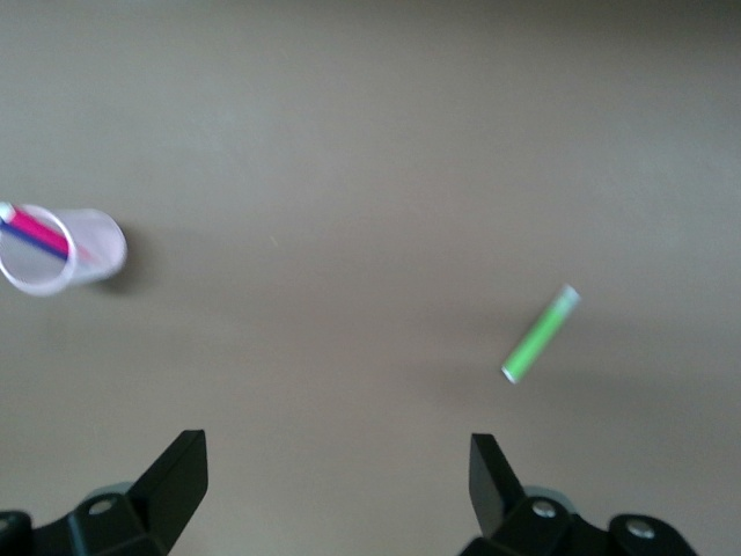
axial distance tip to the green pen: 0.376 m
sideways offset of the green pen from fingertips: Right by 0.231 m
